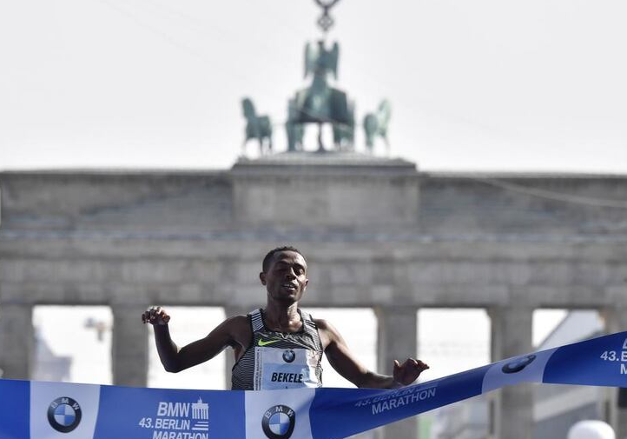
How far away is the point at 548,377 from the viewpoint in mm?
15435

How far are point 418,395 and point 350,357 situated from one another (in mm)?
352

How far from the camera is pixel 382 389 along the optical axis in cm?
1555

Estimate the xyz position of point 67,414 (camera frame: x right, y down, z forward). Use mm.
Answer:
(-1103, 872, 15803)

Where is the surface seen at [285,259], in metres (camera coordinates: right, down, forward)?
(-0.12, 0.17, 15.03)

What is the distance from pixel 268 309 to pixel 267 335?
123mm

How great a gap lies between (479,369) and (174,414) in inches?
53.7

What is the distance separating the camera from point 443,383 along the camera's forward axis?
15.6 metres

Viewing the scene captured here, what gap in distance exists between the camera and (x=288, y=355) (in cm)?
1517

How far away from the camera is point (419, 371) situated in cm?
1508

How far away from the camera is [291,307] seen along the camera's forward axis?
49.7 feet

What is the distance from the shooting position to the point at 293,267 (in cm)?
1502

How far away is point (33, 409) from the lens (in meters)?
15.9

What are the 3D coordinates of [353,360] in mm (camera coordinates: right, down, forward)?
(173, 617, 15462)

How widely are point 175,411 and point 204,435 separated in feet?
0.57

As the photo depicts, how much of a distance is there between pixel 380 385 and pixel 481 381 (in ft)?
1.46

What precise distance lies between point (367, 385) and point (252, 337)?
0.66m

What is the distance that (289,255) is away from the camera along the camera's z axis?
15.0 meters
